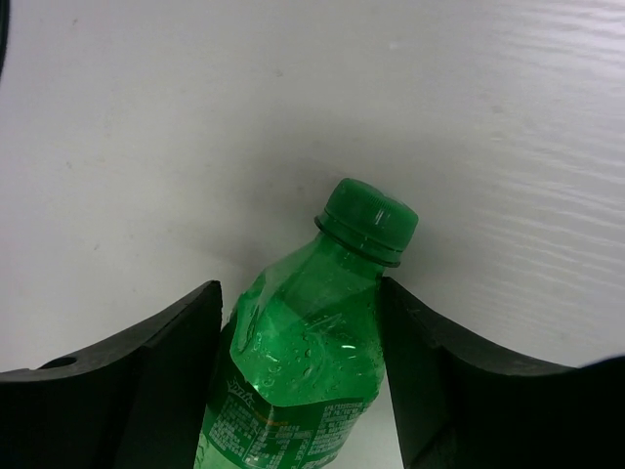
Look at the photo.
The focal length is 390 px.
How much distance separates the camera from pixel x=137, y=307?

about 211 millimeters

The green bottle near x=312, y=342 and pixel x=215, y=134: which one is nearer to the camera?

the green bottle near x=312, y=342

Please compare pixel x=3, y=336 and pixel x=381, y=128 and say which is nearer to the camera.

pixel x=381, y=128

